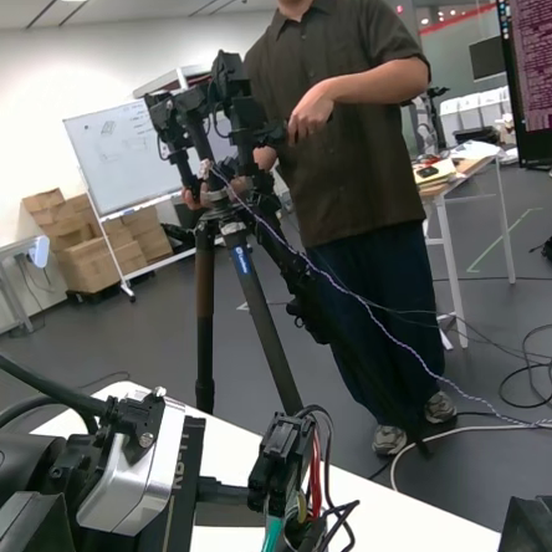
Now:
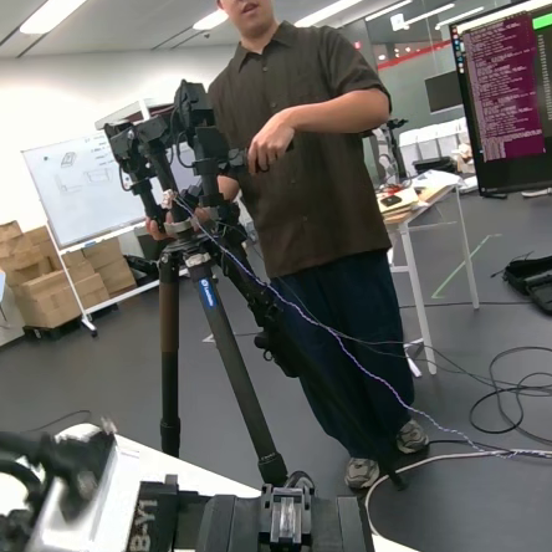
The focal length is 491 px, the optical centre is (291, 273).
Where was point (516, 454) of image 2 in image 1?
[545, 428]
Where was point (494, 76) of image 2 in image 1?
[540, 45]
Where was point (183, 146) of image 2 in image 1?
[220, 115]
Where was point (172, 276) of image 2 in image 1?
[208, 244]
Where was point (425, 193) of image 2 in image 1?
[464, 164]
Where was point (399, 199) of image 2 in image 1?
[436, 170]
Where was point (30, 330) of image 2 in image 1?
[72, 294]
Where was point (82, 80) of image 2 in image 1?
[121, 48]
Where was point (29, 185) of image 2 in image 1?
[70, 154]
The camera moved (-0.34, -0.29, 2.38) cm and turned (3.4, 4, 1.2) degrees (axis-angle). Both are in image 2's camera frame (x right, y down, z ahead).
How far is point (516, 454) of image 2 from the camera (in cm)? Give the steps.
Same point in image 1: (545, 428)
Lens distortion: small
With the camera's turn undone = (545, 428) rotated by (-3.4, -4, -1.2) degrees = (511, 450)
Disparity in x = 511 − 516 = -5 px, too small to triangulate
Depth by eye ≈ 148.2 cm
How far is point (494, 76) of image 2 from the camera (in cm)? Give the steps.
Same point in image 1: (540, 45)
Lens distortion: small
With the camera's turn undone = (540, 45) rotated by (-3.4, -4, -1.2) degrees = (489, 81)
Disparity in x = 489 − 494 = -5 px, too small to triangulate
Depth by eye ≈ 150.5 cm
